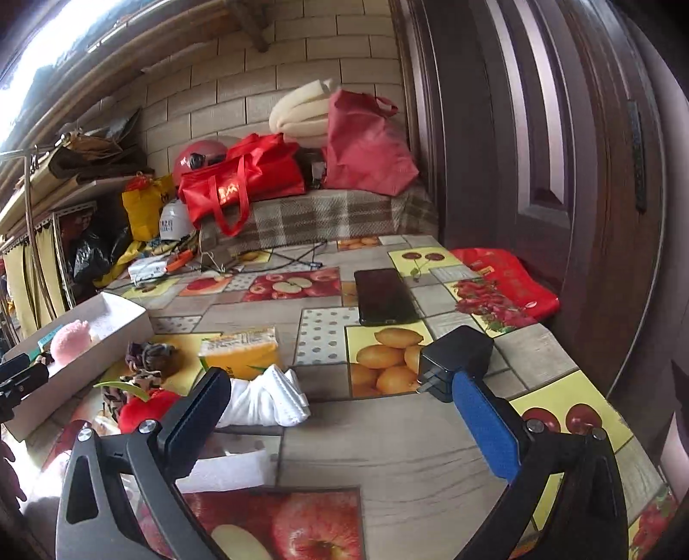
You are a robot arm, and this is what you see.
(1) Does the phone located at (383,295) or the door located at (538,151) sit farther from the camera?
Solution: The door
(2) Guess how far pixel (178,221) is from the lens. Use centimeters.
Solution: Approximately 82.8 cm
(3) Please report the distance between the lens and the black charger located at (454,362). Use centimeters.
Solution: Approximately 19.2 cm
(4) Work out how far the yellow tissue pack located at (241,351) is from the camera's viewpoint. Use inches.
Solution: Approximately 8.2 in
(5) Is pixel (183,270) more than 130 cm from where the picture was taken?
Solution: No
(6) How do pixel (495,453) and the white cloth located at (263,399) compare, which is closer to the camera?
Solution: Pixel (495,453)
